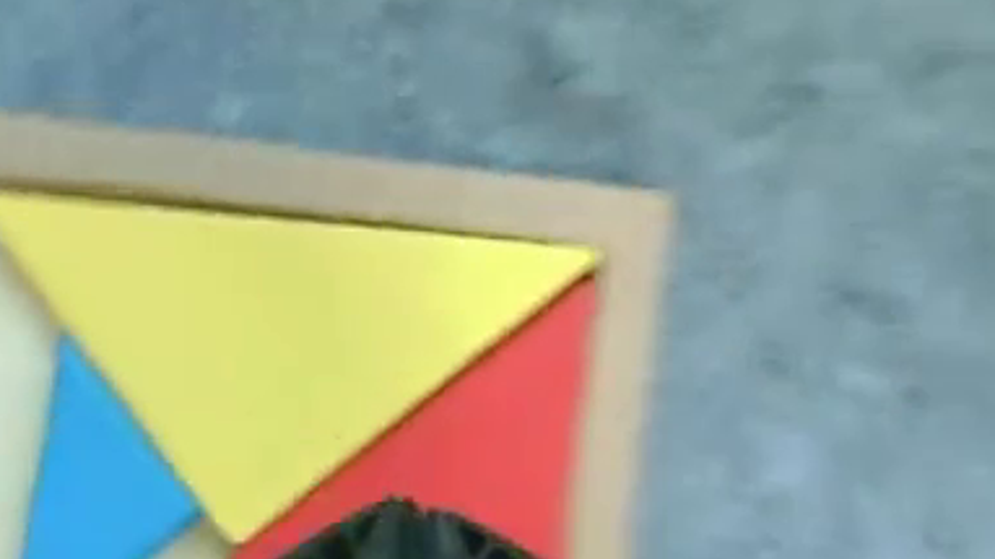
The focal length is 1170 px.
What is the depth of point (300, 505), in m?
0.172
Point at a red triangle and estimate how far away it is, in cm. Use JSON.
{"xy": [484, 451], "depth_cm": 17.4}
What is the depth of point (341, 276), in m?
0.178
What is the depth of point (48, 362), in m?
0.182
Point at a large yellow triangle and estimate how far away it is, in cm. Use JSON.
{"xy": [266, 341], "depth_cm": 17.6}
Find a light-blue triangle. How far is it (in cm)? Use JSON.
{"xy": [110, 503], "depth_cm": 17.2}
